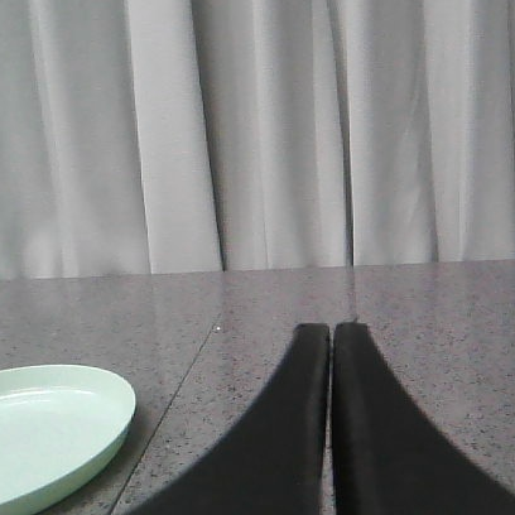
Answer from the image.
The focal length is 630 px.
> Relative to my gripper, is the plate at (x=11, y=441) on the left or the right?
The answer is left.
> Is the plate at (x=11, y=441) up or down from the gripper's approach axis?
You'd move down.
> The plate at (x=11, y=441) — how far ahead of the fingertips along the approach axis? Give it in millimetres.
That'd be 244 millimetres.
